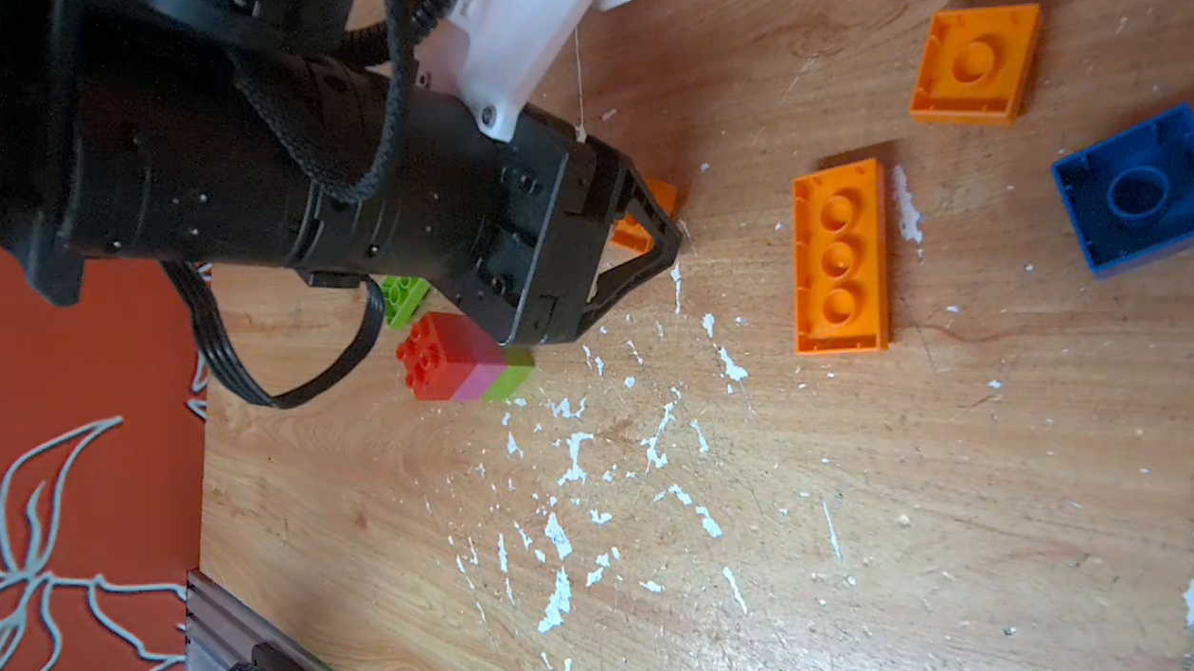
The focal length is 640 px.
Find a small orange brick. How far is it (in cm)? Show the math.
Position in the image: (984, 42)
Endpoints: (924, 50), (1028, 74)
Apparent size = √((1028 - 924)² + (74 - 50)²) = 107 px
Physical size ≈ 3.4 cm
Depth = focal length · physical size / apparent size = 640 · 3.4 / 107 = 20.3 cm
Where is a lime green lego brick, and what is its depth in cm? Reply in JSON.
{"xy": [516, 373], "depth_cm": 35.3}
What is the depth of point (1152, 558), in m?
0.185
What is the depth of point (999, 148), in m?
0.213
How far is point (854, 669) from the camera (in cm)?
23.9
